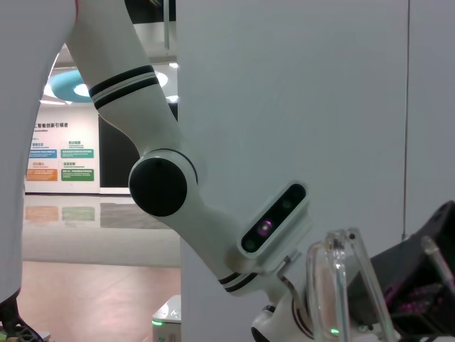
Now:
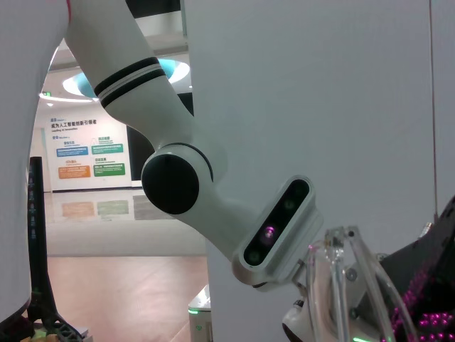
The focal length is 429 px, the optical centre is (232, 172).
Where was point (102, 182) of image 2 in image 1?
[69, 187]
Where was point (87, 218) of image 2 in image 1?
[50, 223]
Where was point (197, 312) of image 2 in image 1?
[161, 323]
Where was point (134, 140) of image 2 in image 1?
[105, 147]
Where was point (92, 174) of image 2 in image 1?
[59, 178]
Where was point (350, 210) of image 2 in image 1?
[322, 225]
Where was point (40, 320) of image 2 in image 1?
[0, 323]
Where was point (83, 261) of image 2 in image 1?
[44, 267]
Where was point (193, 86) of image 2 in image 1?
[180, 96]
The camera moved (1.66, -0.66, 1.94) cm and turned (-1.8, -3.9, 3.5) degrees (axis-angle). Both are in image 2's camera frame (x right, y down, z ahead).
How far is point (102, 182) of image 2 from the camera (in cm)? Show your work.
Same point in image 1: (69, 187)
Lens distortion: small
With the camera's turn undone = (69, 187) rotated by (1.8, 3.9, -3.5) degrees = (103, 182)
Parallax in x = 103 - 102 = 1 px, too small to triangulate
Depth ~ 565.8 cm
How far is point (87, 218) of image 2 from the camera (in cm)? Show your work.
Same point in image 1: (50, 223)
Lens distortion: small
With the camera's turn undone = (50, 223) rotated by (1.8, 3.9, -3.5) degrees = (87, 218)
Parallax in x = 87 - 87 = 0 px, too small to triangulate
Depth ~ 480.4 cm
